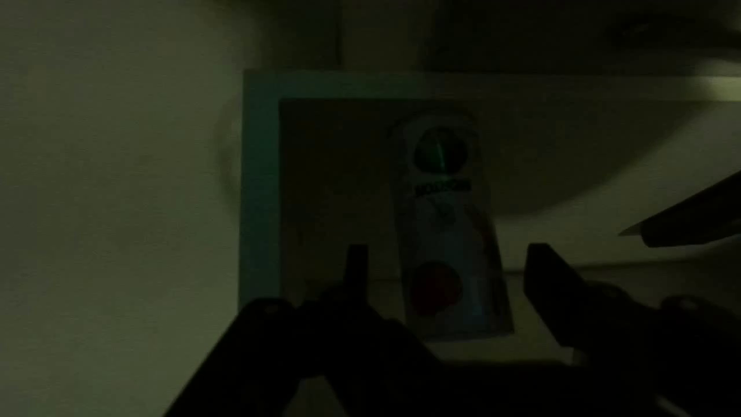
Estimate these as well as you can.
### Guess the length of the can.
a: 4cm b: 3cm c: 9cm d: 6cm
c

